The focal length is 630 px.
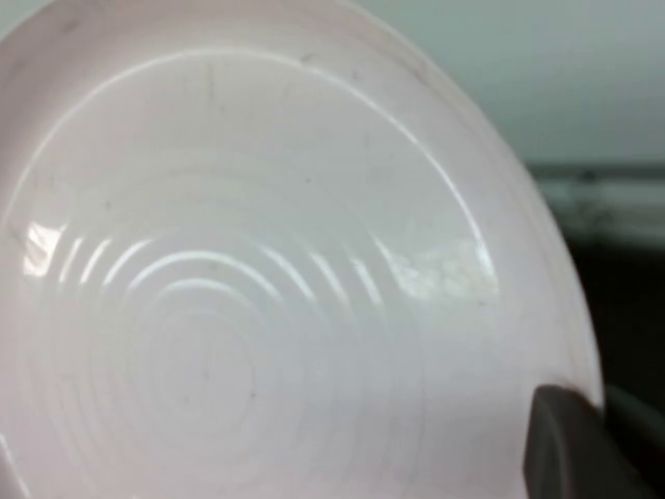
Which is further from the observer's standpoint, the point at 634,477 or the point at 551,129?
the point at 551,129

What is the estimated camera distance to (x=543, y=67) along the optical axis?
17.78 inches

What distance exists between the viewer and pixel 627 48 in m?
0.402

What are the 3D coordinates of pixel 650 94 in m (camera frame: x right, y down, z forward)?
(0.212, -0.112, 0.422)

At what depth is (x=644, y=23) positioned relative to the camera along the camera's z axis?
0.380m

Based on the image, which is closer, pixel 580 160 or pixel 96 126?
pixel 96 126

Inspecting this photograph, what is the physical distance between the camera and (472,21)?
0.450 metres

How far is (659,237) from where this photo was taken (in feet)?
1.795

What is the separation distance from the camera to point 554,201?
576 millimetres

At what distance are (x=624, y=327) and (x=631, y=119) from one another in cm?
17.6

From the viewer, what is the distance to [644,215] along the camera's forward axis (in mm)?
528

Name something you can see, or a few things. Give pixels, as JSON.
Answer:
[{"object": "plate", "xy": [261, 282]}]

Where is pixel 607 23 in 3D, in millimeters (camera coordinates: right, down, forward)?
(171, -149, 394)

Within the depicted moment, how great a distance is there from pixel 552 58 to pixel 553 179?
13.6 centimetres

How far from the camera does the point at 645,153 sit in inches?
18.48

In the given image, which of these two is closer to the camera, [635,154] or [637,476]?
[637,476]

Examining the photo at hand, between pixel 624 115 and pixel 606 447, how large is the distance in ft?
1.368

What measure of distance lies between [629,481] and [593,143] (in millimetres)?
453
